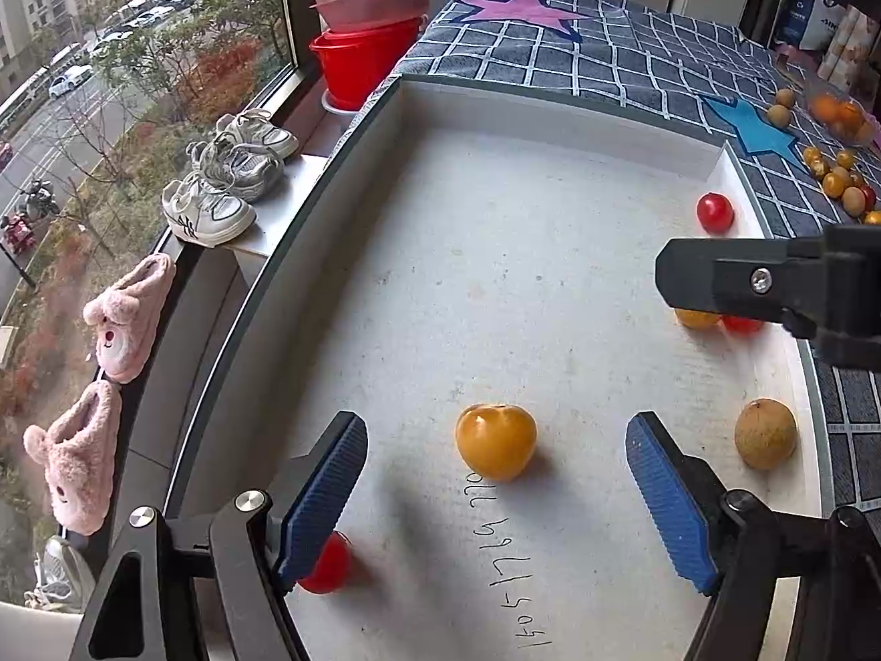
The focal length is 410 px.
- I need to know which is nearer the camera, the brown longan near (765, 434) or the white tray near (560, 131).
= brown longan
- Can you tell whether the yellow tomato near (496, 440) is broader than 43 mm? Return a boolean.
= false
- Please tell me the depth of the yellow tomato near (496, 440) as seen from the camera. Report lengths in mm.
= 114
